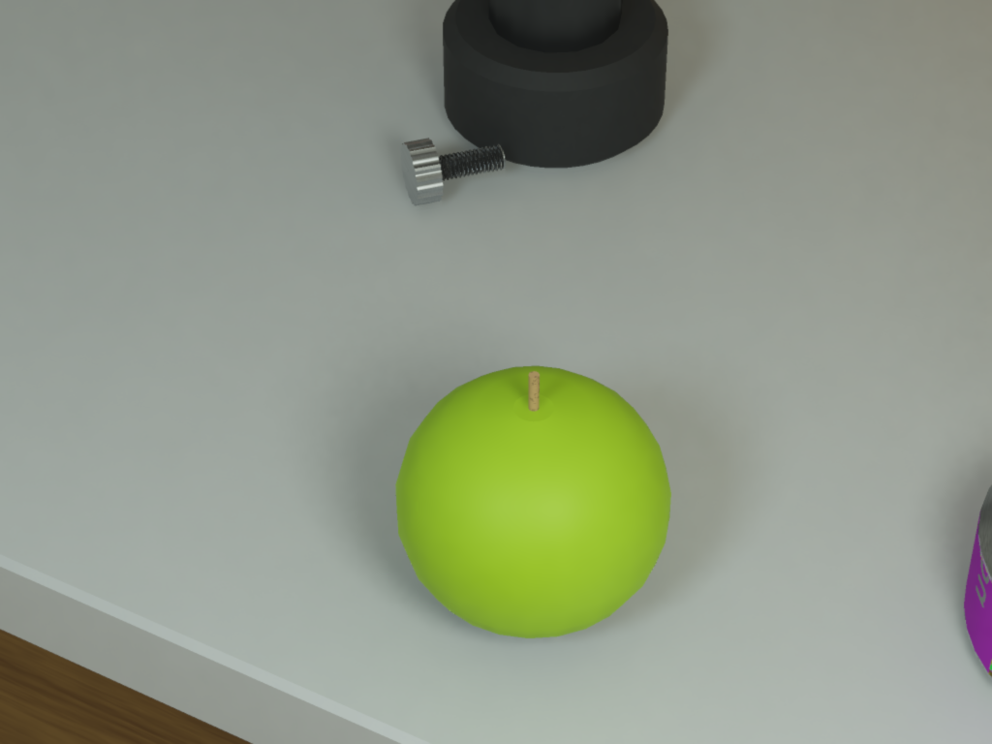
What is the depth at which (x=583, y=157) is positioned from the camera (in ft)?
2.28

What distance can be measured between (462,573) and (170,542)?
0.309 feet

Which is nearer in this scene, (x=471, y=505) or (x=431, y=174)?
(x=471, y=505)

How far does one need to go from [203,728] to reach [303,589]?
81.1 centimetres

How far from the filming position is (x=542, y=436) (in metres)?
0.52

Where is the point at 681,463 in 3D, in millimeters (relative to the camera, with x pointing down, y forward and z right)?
(24, 603, 49)

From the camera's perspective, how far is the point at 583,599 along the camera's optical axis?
0.53 meters

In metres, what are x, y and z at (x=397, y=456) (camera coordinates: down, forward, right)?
(0.022, 0.605, -0.026)

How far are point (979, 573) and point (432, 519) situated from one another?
0.13m

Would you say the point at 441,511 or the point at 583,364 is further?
the point at 583,364

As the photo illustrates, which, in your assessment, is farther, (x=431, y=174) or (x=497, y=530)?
(x=431, y=174)

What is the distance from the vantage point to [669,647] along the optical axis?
0.56 m

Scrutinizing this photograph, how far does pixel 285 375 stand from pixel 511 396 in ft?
0.38

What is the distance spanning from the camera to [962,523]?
58.6cm

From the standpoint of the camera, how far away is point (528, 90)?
26.68 inches

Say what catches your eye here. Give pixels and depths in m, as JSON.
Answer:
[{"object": "bolt", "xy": [437, 169], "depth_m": 0.675}]

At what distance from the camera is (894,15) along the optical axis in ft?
2.50

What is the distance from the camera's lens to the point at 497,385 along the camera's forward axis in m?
0.54
